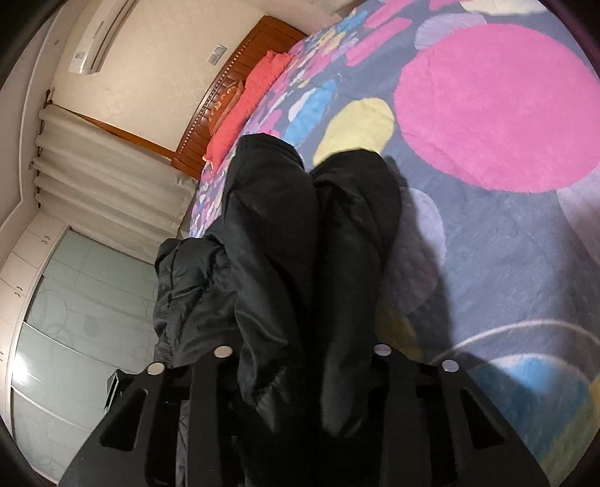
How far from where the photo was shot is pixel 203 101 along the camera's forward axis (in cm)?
135.3

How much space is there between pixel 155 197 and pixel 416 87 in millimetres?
2243

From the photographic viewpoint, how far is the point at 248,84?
3.470ft

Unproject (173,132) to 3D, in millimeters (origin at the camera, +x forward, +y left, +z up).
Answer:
(1501, 1082, 990)

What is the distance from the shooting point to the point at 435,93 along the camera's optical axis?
0.362 ft

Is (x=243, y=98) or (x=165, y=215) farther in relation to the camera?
(x=165, y=215)

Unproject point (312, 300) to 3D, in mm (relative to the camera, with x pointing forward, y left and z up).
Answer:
(89, -4, -19)

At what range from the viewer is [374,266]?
95mm

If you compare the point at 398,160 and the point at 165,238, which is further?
the point at 165,238

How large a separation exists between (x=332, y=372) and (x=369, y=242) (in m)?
0.06

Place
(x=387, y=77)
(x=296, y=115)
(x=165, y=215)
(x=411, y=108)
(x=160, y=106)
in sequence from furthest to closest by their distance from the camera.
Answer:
(x=165, y=215) > (x=160, y=106) > (x=296, y=115) > (x=387, y=77) > (x=411, y=108)

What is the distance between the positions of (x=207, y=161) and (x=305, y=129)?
153.6cm

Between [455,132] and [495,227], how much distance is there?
6.2 centimetres

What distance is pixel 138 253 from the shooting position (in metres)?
2.18

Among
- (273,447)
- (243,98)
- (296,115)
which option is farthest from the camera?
(243,98)

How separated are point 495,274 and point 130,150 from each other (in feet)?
7.18

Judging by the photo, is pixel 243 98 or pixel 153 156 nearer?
pixel 243 98

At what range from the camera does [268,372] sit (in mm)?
69

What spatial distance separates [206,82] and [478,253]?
1.94 meters

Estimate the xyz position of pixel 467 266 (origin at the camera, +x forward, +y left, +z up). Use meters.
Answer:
(0.080, -0.070, -0.006)

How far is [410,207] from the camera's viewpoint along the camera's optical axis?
0.375 ft

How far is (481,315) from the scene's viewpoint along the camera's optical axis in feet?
0.23

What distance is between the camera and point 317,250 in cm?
9.7
